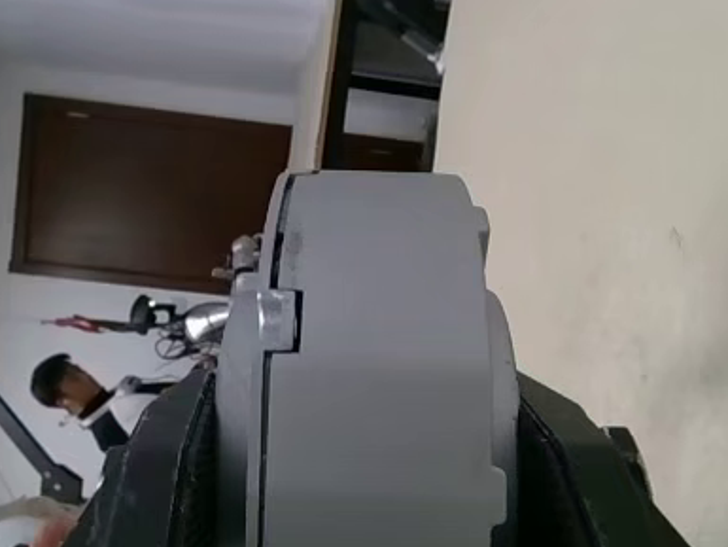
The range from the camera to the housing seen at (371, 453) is 7.4 cm.
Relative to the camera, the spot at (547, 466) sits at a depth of 7.6 cm.
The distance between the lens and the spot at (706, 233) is 25.1 cm.
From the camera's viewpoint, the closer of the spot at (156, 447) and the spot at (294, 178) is the spot at (156, 447).
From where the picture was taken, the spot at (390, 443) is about 7.4 cm away.
